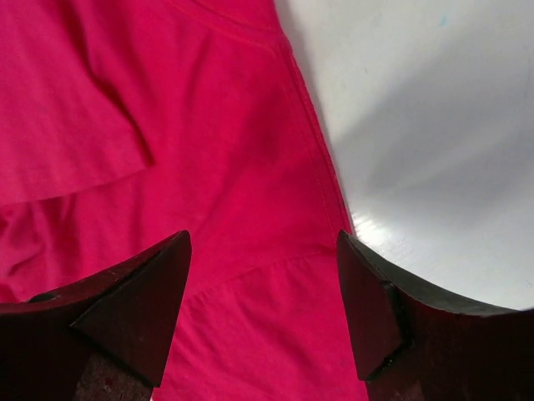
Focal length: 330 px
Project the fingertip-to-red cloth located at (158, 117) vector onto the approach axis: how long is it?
~3.0 in
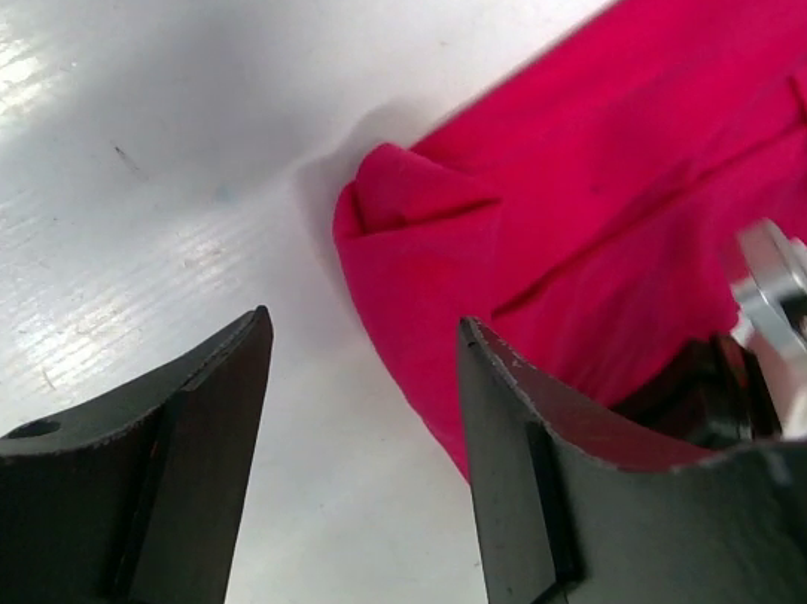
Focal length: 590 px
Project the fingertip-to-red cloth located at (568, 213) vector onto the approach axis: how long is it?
~4.5 in
